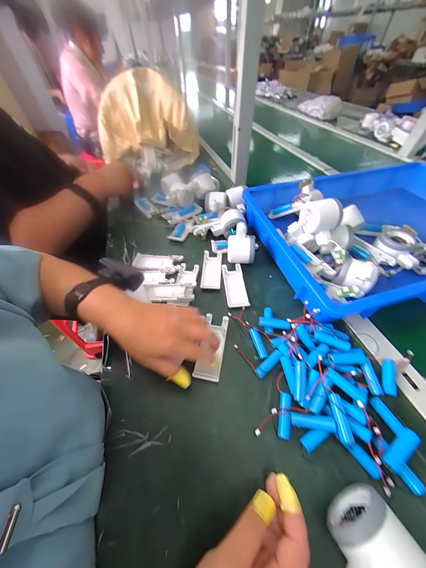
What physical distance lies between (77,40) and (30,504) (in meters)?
1.963

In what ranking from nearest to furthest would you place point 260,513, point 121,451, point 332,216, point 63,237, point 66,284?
1. point 260,513
2. point 121,451
3. point 66,284
4. point 332,216
5. point 63,237

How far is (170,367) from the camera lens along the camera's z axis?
0.253m

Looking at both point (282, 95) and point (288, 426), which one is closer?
point (288, 426)

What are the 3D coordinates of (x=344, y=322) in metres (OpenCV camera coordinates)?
(0.230, 0.068, 0.339)

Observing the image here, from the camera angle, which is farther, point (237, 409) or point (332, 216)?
point (332, 216)

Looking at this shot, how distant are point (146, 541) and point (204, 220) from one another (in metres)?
0.520

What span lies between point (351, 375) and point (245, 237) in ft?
0.939

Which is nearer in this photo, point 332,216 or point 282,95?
point 332,216

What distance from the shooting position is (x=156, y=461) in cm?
23.6

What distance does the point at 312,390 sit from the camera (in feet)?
0.848

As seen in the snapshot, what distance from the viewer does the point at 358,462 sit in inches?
8.86

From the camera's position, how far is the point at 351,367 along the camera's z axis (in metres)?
0.282

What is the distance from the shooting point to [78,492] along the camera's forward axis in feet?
0.601

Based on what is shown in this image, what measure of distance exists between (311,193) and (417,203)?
0.341 meters

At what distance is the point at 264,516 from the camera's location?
0.174 metres

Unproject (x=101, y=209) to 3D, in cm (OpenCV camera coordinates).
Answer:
(-28.7, -19.1, 50.0)

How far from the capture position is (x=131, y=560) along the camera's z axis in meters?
0.192

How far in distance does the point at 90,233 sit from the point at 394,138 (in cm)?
121.8

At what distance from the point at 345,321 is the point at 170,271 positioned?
0.345 meters

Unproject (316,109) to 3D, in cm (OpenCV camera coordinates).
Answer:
(55.6, -94.0, 104.6)

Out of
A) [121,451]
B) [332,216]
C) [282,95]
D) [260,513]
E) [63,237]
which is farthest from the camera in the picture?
[282,95]

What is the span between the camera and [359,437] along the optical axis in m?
0.231
